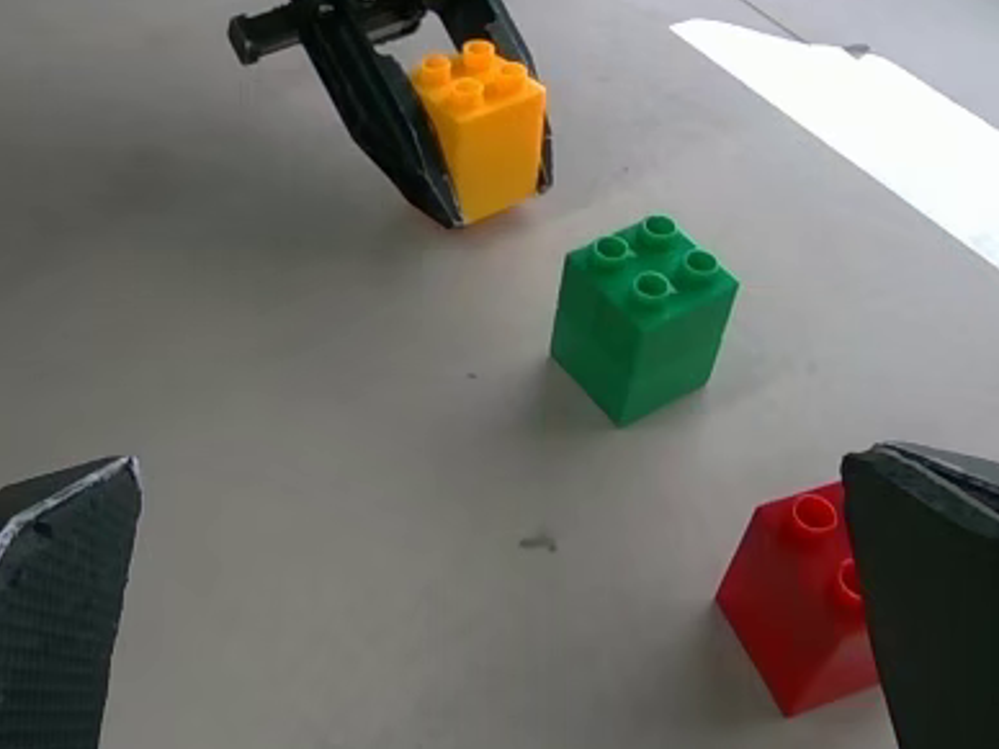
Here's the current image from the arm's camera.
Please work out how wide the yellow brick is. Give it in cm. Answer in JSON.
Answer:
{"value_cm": 3.1}
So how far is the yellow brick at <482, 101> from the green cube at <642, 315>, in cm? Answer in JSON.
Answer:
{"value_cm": 8.3}
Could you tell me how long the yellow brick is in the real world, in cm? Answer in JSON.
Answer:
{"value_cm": 4.7}
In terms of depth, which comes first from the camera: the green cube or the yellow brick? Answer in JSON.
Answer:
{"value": "green cube"}
